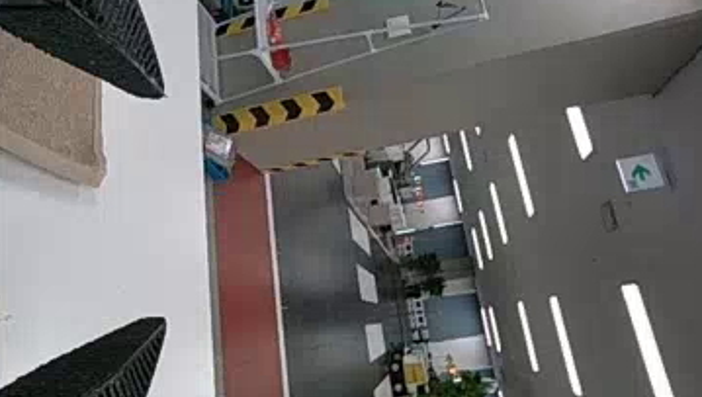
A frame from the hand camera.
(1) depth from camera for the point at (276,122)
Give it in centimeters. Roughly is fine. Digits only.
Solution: 245
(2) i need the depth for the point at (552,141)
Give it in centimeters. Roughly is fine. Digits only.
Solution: 498
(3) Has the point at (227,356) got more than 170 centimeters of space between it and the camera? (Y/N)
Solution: Y
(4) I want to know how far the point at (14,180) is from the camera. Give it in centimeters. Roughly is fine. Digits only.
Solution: 29
